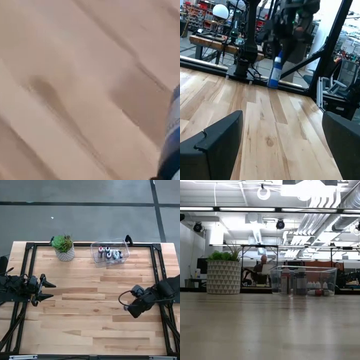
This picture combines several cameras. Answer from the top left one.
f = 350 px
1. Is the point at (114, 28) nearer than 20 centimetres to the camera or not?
nope
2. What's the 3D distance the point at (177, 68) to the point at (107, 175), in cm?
Roughly 10.6 centimetres.
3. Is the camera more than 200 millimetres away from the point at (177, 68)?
yep
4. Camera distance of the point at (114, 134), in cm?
Its depth is about 28.3 centimetres.
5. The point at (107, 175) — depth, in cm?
About 28.7 centimetres.
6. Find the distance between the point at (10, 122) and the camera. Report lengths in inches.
Estimated at 13.1 inches.
